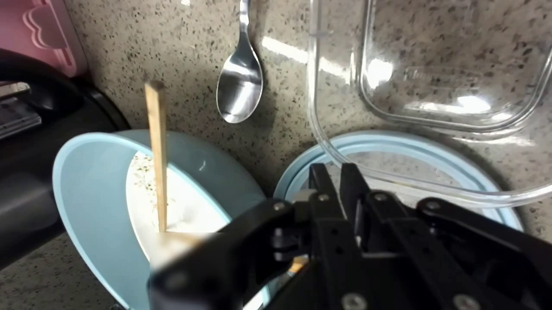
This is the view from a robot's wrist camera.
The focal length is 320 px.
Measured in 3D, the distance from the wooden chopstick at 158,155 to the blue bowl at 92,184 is 160 mm.
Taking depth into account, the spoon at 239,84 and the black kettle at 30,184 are 210 mm apart.
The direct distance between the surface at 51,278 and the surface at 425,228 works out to 422 mm.
